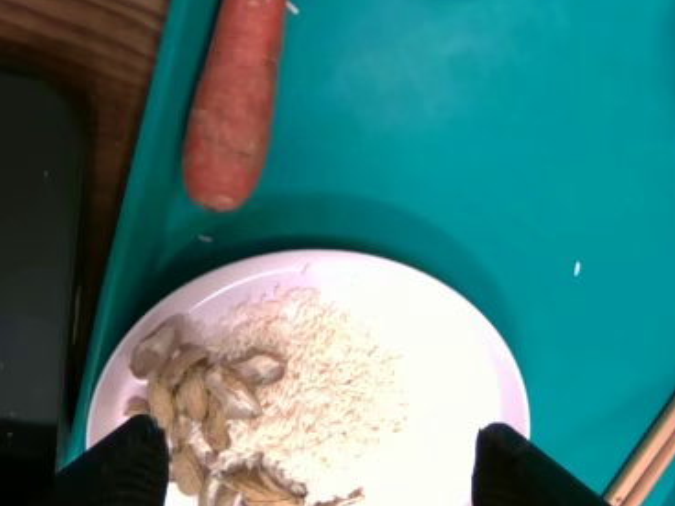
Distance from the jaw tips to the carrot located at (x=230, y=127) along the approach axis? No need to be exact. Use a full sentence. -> Looking down the gripper's axis, the fingertips are behind the carrot by 124 mm.
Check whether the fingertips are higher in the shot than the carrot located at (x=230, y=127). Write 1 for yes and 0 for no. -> 0.
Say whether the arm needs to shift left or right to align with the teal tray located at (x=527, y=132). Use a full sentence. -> For alignment with the teal tray, the direction of travel is right.
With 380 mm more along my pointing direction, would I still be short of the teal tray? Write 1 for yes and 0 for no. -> 0
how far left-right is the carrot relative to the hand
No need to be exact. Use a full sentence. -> Measured left/right from the fingertips, the carrot sits 30 mm left.
